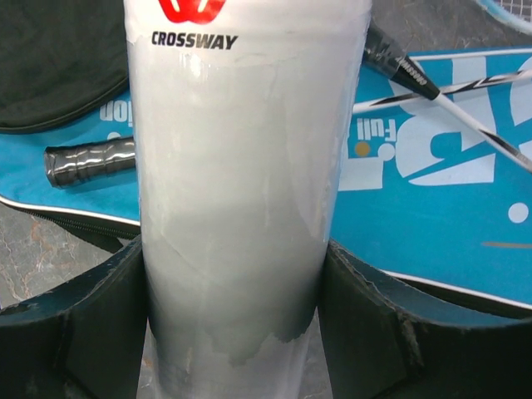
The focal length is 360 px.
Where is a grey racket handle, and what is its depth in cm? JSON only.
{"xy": [77, 164], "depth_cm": 24.6}
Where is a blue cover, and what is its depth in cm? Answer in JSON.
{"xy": [449, 219], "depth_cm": 27.9}
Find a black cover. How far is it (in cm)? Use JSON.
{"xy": [13, 62], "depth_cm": 24.4}
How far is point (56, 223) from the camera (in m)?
0.27
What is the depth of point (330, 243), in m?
0.13
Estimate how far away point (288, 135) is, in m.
0.09
